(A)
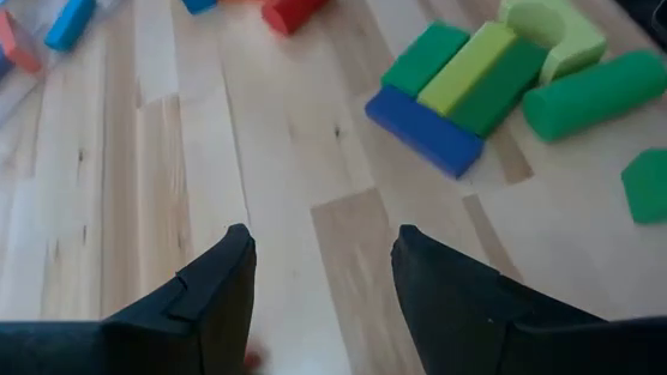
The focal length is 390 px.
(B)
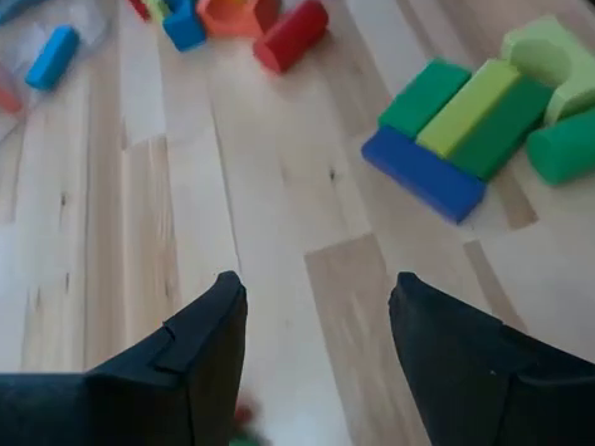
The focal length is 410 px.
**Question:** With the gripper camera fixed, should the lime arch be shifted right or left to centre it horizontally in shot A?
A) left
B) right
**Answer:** A

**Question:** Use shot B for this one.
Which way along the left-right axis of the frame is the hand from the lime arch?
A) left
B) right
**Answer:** A

